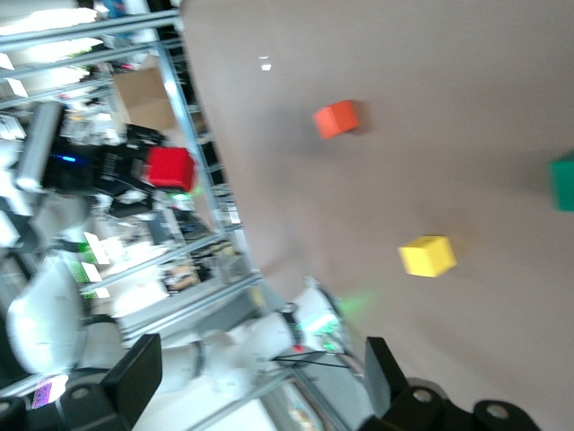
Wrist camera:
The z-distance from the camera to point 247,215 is 149.6 cm.
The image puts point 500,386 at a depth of 55.6 cm.
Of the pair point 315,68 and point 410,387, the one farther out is point 315,68.
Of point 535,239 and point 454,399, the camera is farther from point 454,399.
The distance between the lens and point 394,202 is 61.2 cm.
